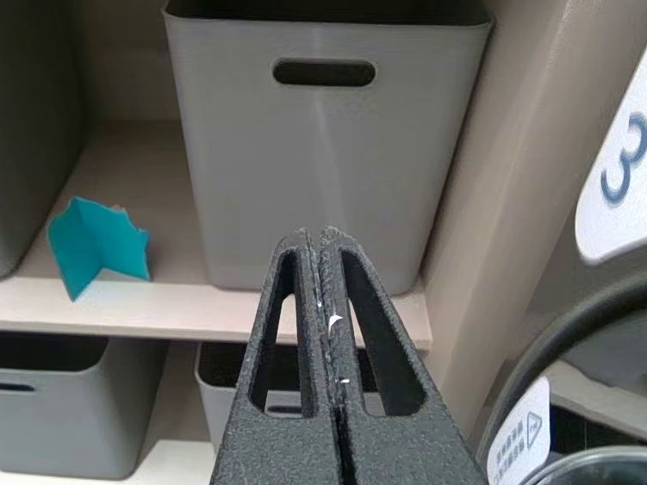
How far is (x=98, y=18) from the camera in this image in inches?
30.63

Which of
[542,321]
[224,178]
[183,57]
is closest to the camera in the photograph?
[542,321]

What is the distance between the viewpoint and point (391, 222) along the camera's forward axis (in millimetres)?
549

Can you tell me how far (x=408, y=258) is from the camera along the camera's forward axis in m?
0.581

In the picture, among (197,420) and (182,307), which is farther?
(197,420)

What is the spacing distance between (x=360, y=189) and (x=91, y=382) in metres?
0.415

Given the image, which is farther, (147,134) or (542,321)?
(147,134)

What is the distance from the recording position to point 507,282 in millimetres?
456

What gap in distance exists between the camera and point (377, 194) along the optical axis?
525mm

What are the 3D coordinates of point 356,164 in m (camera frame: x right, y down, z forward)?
(0.028, -0.068, 0.501)

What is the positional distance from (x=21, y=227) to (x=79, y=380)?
0.196m

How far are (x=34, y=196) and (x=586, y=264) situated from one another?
604mm

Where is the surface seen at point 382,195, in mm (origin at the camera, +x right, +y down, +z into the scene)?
(53, -43, 525)

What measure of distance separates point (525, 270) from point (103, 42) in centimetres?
67.0

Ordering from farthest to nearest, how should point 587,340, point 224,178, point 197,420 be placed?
point 197,420
point 224,178
point 587,340

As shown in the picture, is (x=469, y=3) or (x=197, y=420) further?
(x=197, y=420)

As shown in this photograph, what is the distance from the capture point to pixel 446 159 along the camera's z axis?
0.505 metres

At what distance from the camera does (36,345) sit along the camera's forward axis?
815 millimetres

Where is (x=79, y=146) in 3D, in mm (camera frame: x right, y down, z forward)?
(-358, -141, 803)

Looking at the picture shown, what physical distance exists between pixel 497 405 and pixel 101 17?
2.358ft

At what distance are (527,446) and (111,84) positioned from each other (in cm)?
76.7

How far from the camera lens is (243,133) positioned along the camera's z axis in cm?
48.0

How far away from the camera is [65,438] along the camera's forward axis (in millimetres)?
752
